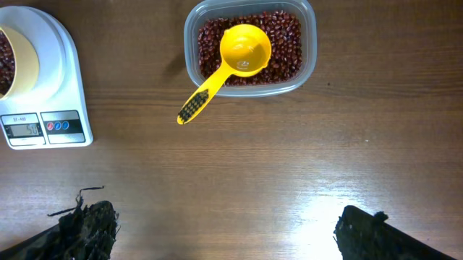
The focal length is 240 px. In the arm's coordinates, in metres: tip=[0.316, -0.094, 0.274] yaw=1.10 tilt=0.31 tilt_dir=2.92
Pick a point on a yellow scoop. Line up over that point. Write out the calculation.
Yellow scoop: pixel (244, 42)
Spot straight below the gripper: (244, 129)
Offset right in the picture ~ 0.000 m
Offset up in the picture ~ 0.120 m
Picture right, in the arm's axes = (cos(yaw), sin(yaw)) = (cos(1.10), sin(1.10)) = (0.454, 0.891)
Picture up, in the arm's axes = (-sin(yaw), cos(yaw)) = (-0.891, 0.454)
Move = offset right * picture right + offset up * picture up = 0.000 * (0.454, 0.891) + 0.120 * (-0.891, 0.454) = (-0.107, 0.054) m
Goal = tip + move = (0.316, -0.094) + (-0.107, 0.054) = (0.209, -0.040) m
Length of the move = sqrt((-0.107)**2 + 0.054**2) = 0.120 m
Lined up already (within 0.02 m)? 0.120 >= 0.02, so no
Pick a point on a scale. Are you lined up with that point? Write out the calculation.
Scale: pixel (44, 122)
Spot straight below the gripper: (244, 129)
Offset right in the picture ~ -0.332 m
Offset up in the picture ~ 0.008 m
Picture right, in the arm's axes = (cos(yaw), sin(yaw)) = (cos(1.10), sin(1.10)) = (0.454, 0.891)
Picture up, in the arm's axes = (-sin(yaw), cos(yaw)) = (-0.891, 0.454)
Move = offset right * picture right + offset up * picture up = -0.332 * (0.454, 0.891) + 0.008 * (-0.891, 0.454) = (-0.158, -0.292) m
Goal = tip + move = (0.316, -0.094) + (-0.158, -0.292) = (0.158, -0.386) m
Length of the move = sqrt((-0.158)**2 + (-0.292)**2) = 0.332 m
Lined up (within 0.02 m)? 0.332 >= 0.02, so no
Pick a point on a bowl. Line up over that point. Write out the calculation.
Bowl: pixel (26, 60)
Spot straight below the gripper: (244, 129)
Offset right in the picture ~ -0.301 m
Offset up in the picture ~ 0.100 m
Picture right, in the arm's axes = (cos(yaw), sin(yaw)) = (cos(1.10), sin(1.10)) = (0.454, 0.891)
Picture up, in the arm's axes = (-sin(yaw), cos(yaw)) = (-0.891, 0.454)
Move = offset right * picture right + offset up * picture up = -0.301 * (0.454, 0.891) + 0.100 * (-0.891, 0.454) = (-0.226, -0.223) m
Goal = tip + move = (0.316, -0.094) + (-0.226, -0.223) = (0.090, -0.317) m
Length of the move = sqrt((-0.226)**2 + (-0.223)**2) = 0.317 m
Lined up already (within 0.02 m)? 0.317 >= 0.02, so no
